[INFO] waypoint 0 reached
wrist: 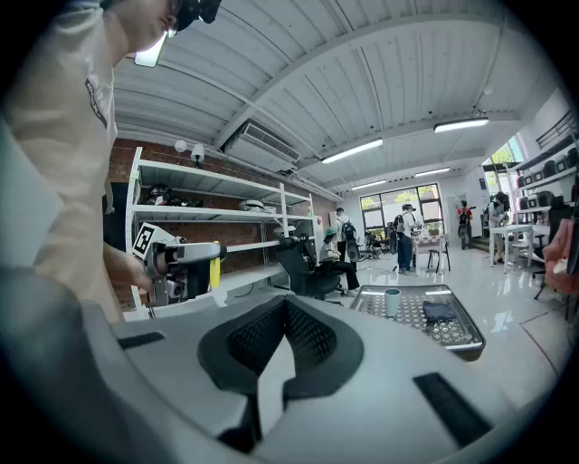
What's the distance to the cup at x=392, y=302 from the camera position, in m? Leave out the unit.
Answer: 0.50
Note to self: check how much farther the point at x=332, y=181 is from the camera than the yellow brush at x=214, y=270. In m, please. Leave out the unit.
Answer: 4.42
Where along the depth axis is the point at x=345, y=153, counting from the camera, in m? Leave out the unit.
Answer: 2.25
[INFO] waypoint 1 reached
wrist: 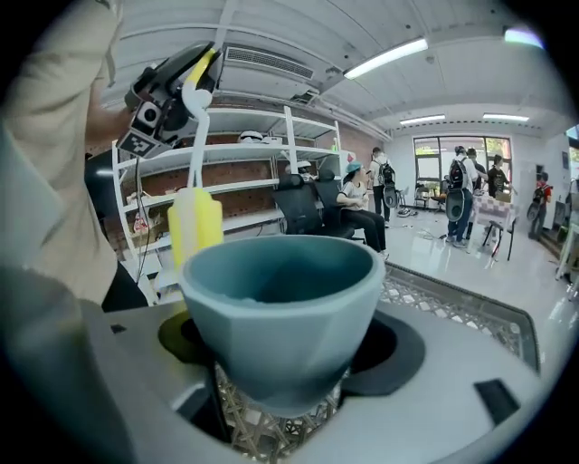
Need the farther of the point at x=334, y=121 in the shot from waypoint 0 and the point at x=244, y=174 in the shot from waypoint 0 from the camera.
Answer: point at x=244, y=174 in the shot from waypoint 0
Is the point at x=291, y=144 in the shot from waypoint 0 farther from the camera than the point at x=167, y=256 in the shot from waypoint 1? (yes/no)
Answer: yes
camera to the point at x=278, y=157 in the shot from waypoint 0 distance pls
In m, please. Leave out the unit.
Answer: 2.40
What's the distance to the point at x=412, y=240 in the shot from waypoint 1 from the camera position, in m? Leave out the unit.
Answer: 1.77
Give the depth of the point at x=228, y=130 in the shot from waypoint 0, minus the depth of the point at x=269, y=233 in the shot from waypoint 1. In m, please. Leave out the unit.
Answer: -0.69
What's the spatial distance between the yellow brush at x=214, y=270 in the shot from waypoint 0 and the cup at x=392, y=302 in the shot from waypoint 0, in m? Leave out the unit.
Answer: 0.73
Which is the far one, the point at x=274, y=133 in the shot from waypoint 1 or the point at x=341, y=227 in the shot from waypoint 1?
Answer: point at x=274, y=133 in the shot from waypoint 1
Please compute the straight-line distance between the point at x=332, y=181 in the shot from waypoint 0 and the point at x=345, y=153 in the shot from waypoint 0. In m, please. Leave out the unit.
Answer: 2.44
